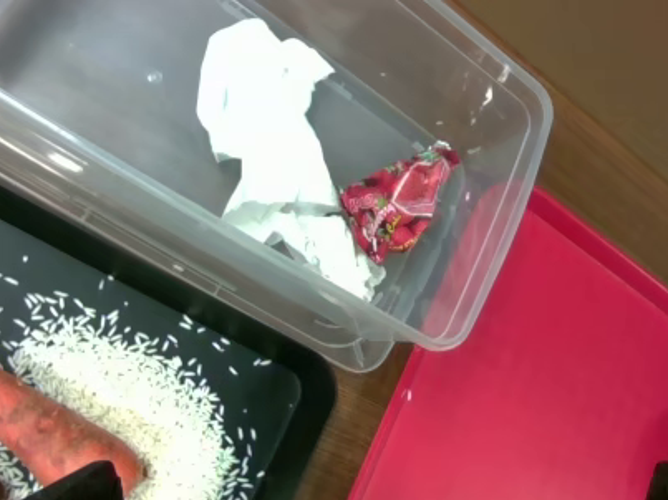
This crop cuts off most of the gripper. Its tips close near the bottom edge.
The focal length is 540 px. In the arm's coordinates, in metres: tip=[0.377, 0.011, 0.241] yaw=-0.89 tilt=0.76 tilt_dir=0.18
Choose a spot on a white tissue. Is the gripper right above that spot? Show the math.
White tissue: at (261, 72)
Spot straight below the gripper: (211, 430)
Offset right in the picture ≈ 0.008 m
Offset up in the picture ≈ 0.213 m
Picture right, in the arm's axes = (cos(yaw), sin(yaw)) = (cos(-0.89), sin(-0.89)) = (0.629, -0.777)
Picture up, in the arm's axes = (-sin(yaw), cos(yaw)) = (0.777, 0.629)
Move = offset right * picture right + offset up * picture up = 0.008 * (0.629, -0.777) + 0.213 * (0.777, 0.629) = (0.171, 0.128) m
New position = tip + move = (0.377, 0.011) + (0.171, 0.128) = (0.548, 0.139) m
Length of the move = sqrt(0.171^2 + 0.128^2) = 0.214 m
Lined up (within 0.02 m)? 0.214 >= 0.02, so no
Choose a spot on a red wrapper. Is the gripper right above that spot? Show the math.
Red wrapper: at (390, 204)
Spot straight below the gripper: (211, 430)
Offset right in the picture ≈ 0.102 m
Offset up in the picture ≈ 0.148 m
Picture right, in the arm's axes = (cos(yaw), sin(yaw)) = (cos(-0.89), sin(-0.89)) = (0.629, -0.777)
Picture up, in the arm's axes = (-sin(yaw), cos(yaw)) = (0.777, 0.629)
Move = offset right * picture right + offset up * picture up = 0.102 * (0.629, -0.777) + 0.148 * (0.777, 0.629) = (0.179, 0.014) m
New position = tip + move = (0.377, 0.011) + (0.179, 0.014) = (0.556, 0.025) m
Length of the move = sqrt(0.179^2 + 0.014^2) = 0.180 m
Lined up (within 0.02 m)? 0.180 >= 0.02, so no
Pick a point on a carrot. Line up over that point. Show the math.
Carrot: at (53, 439)
Spot straight below the gripper: (211, 430)
Offset right in the picture ≈ -0.077 m
Offset up in the picture ≈ -0.003 m
Picture right, in the arm's axes = (cos(yaw), sin(yaw)) = (cos(-0.89), sin(-0.89)) = (0.629, -0.777)
Picture up, in the arm's axes = (-sin(yaw), cos(yaw)) = (0.777, 0.629)
Move = offset right * picture right + offset up * picture up = -0.077 * (0.629, -0.777) + (-0.003) * (0.777, 0.629) = (-0.051, 0.058) m
New position = tip + move = (0.377, 0.011) + (-0.051, 0.058) = (0.326, 0.069) m
Length of the move = sqrt((-0.051)^2 + 0.058^2) = 0.077 m
Lined up before the move (within 0.02 m)? 0.077 >= 0.02, so no
